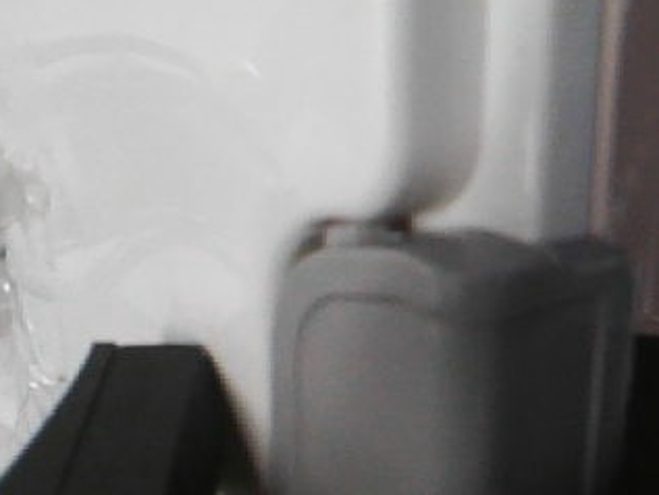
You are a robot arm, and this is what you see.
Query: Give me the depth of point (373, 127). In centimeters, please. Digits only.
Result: 8.4
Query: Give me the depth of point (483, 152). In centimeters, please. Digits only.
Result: 8.4
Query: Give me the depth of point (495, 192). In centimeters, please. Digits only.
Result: 8.4
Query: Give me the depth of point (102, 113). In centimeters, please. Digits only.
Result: 11.5
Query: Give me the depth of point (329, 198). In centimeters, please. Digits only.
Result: 8.9
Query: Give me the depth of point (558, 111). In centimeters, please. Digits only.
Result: 8.1
